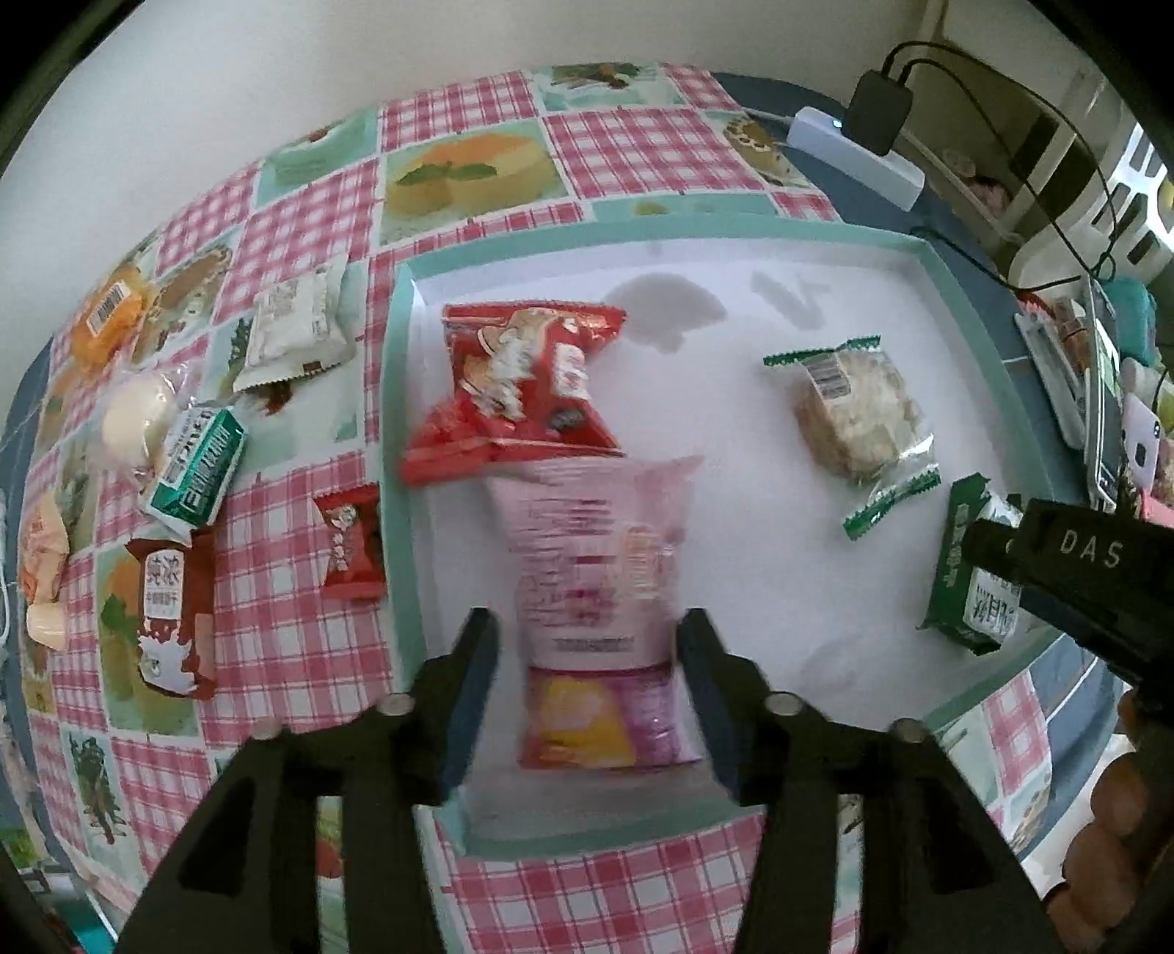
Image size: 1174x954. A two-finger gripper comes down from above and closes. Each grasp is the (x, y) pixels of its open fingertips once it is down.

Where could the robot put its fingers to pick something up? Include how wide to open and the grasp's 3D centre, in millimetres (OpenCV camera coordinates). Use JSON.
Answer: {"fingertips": [[244, 355], [360, 294]], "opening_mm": 77, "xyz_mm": [-151, -94, 189]}

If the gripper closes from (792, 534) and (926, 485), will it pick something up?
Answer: No

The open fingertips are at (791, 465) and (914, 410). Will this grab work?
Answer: Yes

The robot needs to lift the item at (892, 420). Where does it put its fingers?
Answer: [[801, 485], [941, 448]]

